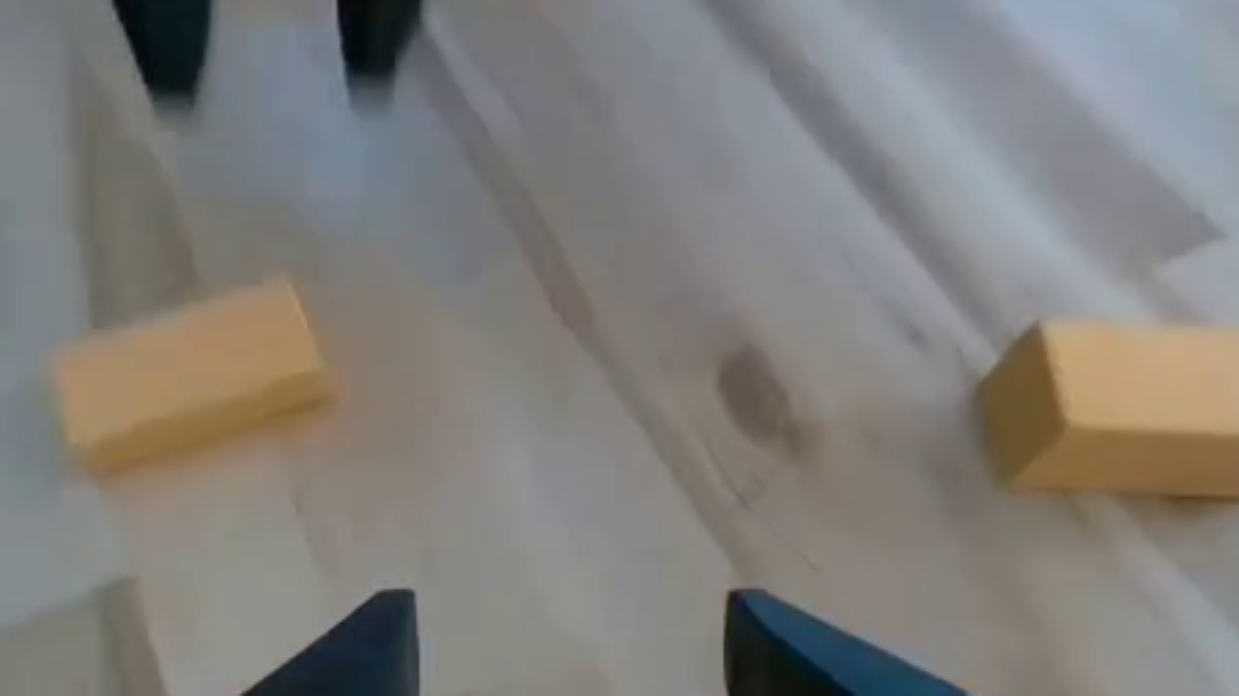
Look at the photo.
If the camera wanted to lean toward the yellow-orange bar block near (1130, 406), which way would it lean, right or left?
right
To keep the yellow-orange bar block near (1130, 406) in the shot while discarding one half, right or left, which half goes?
left
